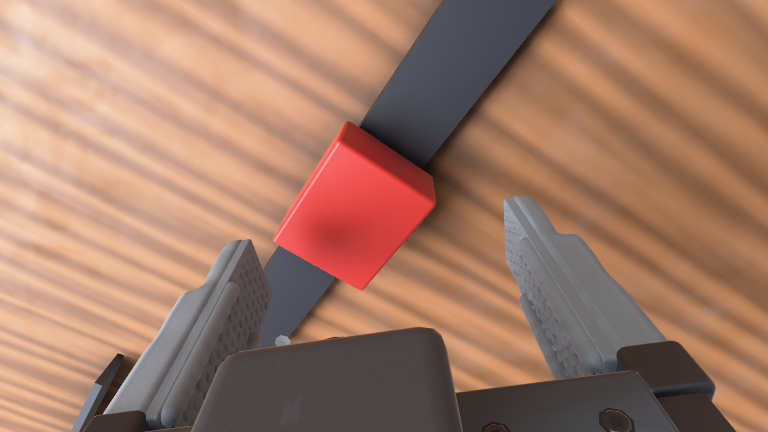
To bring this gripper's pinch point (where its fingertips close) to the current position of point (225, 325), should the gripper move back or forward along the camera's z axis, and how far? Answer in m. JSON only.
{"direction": "back", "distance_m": 0.034}

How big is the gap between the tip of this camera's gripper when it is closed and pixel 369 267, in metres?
0.034

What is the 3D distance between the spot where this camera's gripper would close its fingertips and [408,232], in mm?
25

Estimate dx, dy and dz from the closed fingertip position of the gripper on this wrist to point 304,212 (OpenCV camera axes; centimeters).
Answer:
(-3.3, -1.4, 1.9)

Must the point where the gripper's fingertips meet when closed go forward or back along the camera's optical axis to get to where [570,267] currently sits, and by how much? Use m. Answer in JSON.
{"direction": "back", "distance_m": 0.051}

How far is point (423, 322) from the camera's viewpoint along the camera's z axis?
0.261 metres

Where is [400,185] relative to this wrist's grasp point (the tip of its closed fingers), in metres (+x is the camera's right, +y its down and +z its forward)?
(0.008, -0.026, 0.011)

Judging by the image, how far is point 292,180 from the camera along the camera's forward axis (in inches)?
8.51

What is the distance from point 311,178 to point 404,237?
0.158 ft

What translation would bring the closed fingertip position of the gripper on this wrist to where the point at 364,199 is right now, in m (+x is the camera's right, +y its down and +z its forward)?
(-0.007, -0.020, 0.015)

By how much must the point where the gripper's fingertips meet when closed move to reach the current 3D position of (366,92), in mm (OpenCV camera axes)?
(-7, -71, 34)

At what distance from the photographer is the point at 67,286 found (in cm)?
26.1

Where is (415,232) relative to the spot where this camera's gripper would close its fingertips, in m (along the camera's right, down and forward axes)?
(0.019, -0.004, 0.070)

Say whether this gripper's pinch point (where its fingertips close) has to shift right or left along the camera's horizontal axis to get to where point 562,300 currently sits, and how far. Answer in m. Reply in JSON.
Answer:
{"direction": "right", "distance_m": 0.045}

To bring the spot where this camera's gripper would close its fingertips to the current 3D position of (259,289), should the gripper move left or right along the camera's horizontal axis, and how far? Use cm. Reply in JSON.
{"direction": "left", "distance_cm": 4.6}

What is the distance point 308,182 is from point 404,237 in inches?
1.91

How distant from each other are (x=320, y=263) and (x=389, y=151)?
0.201 ft

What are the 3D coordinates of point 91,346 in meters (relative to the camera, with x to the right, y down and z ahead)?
(-0.207, 0.092, 0.287)

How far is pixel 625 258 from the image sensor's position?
0.753ft

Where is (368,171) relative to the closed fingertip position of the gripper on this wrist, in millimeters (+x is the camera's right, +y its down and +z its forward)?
(-5, -31, 8)
